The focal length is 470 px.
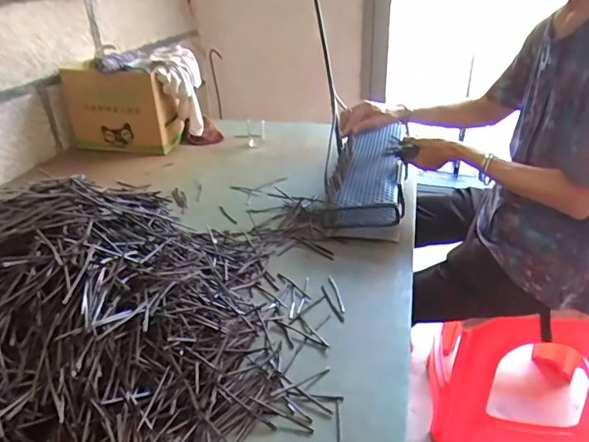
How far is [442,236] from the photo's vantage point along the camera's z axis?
50.40 inches

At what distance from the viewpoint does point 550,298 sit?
92.0cm

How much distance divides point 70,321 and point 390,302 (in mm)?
492

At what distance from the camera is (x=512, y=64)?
1042mm

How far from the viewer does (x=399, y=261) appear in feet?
2.938

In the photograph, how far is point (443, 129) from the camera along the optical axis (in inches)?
48.61

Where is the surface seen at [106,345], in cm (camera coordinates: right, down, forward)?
(-23.7, 15.6, 59.3)

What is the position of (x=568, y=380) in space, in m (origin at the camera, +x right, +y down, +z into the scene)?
(0.834, 0.485, 1.434)

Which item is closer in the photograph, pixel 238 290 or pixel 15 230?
pixel 15 230

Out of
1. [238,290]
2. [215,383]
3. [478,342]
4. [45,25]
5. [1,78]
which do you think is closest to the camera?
[215,383]

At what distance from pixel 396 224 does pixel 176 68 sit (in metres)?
0.825

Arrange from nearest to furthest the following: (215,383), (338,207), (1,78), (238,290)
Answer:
(215,383) → (238,290) → (338,207) → (1,78)

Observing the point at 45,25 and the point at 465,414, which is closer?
the point at 465,414

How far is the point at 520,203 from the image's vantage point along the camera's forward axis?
993 mm

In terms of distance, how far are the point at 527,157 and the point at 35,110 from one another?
1.314m

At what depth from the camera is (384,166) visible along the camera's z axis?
1.036 m

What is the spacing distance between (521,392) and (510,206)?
28.24 inches

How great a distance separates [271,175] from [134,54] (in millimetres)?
542

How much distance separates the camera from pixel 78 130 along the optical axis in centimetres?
147.4

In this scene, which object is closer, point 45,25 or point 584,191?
point 584,191

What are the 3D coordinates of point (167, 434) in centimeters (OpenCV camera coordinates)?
(-14.5, 24.4, 54.0)

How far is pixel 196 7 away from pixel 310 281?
6.363ft

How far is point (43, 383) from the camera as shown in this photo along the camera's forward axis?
1.734 feet
